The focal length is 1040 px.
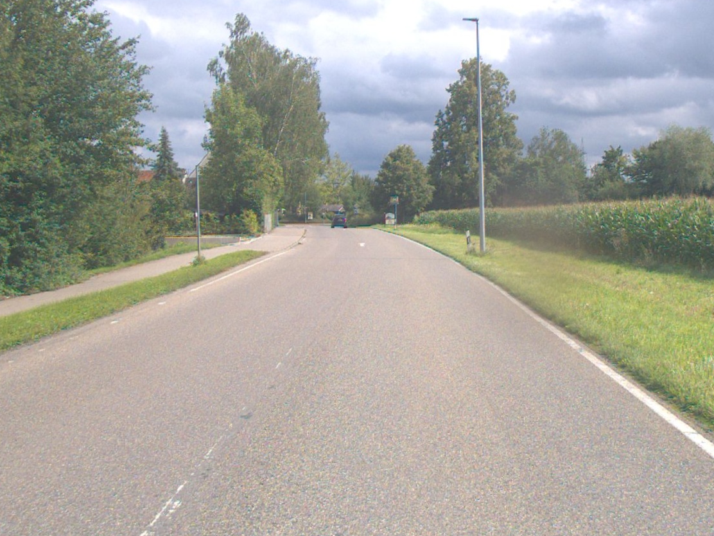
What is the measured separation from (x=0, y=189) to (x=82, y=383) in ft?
57.1

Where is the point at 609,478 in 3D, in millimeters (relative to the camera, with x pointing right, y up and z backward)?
(1436, -1136, -5866)

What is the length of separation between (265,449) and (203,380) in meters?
3.06

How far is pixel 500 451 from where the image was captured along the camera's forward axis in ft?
21.7

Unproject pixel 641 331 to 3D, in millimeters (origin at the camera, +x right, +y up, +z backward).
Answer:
(3443, -730, -12409)

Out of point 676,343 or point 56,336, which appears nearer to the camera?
point 676,343

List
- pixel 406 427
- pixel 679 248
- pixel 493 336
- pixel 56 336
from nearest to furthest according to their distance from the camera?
pixel 406 427 < pixel 493 336 < pixel 56 336 < pixel 679 248

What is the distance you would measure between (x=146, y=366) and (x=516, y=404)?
13.7 feet

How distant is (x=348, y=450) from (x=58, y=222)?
2426 centimetres

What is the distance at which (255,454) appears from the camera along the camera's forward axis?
6625 millimetres

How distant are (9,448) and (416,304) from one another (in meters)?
10.9

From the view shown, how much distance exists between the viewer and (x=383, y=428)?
7.41 m

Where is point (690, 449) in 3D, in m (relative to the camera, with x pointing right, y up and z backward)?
(2.14, -1.11, -6.60)

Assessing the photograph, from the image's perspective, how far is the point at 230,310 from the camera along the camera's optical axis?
56.1ft

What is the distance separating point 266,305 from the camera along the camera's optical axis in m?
17.6

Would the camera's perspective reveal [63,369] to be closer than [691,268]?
Yes

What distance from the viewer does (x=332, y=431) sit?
7154mm

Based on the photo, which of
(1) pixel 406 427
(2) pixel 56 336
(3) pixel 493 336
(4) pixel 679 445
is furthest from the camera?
(2) pixel 56 336

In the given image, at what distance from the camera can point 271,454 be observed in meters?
6.62

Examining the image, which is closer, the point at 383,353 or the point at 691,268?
the point at 383,353

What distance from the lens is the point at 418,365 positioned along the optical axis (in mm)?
10333

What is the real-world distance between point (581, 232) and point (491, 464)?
39506 millimetres

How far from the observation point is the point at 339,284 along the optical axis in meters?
22.7
